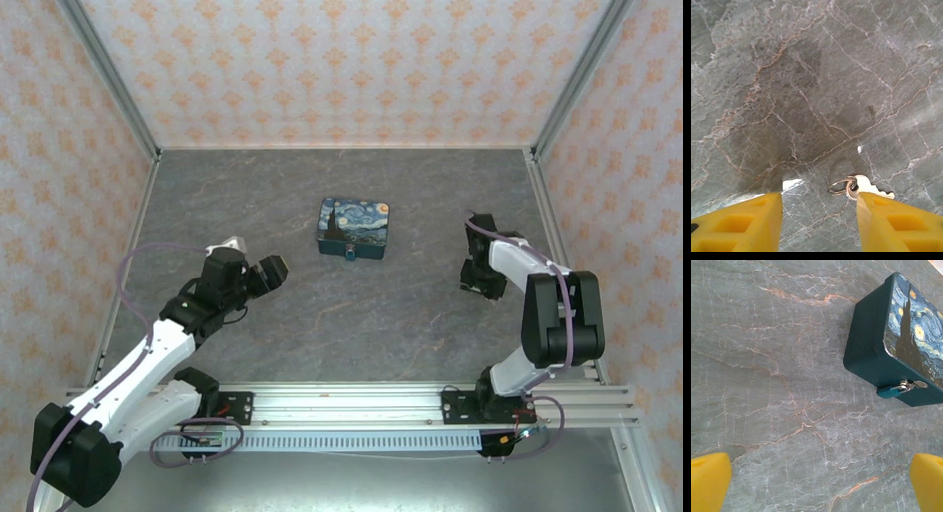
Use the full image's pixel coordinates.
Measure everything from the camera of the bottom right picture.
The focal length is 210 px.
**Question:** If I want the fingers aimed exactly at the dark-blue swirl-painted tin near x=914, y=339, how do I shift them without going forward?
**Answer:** right by 119 millimetres and up by 13 millimetres

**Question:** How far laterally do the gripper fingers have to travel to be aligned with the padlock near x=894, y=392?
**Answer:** right by 106 millimetres

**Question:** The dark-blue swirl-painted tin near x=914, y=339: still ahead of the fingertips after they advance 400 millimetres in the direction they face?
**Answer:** no

